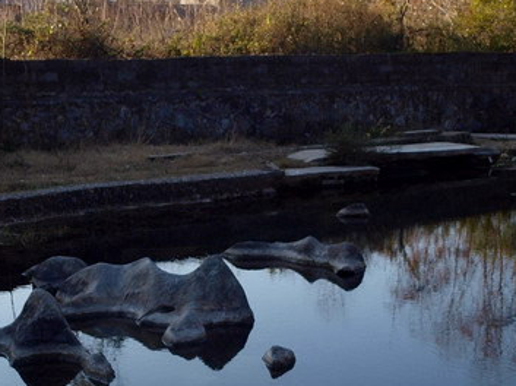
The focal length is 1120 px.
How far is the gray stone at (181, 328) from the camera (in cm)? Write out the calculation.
Opposite edges: (162, 335), (207, 335)
True size ≈ 32.5 cm
Size in the image = 207 - 162 = 45 px
Distance from the camera = focal length * true size / size in the image = 1120 * 32.5 / 45 = 808.9 cm
